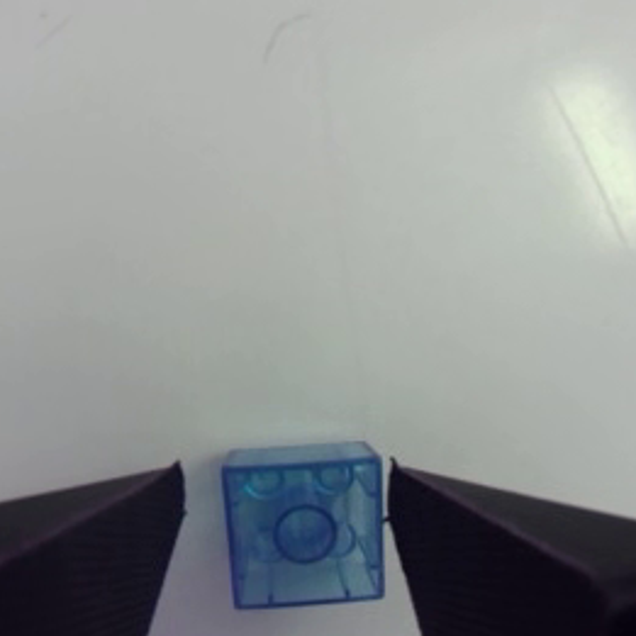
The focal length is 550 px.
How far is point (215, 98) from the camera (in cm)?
12.8
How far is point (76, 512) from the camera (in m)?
0.066
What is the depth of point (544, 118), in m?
0.130
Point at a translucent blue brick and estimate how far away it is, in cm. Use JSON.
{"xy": [303, 493], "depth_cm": 10.6}
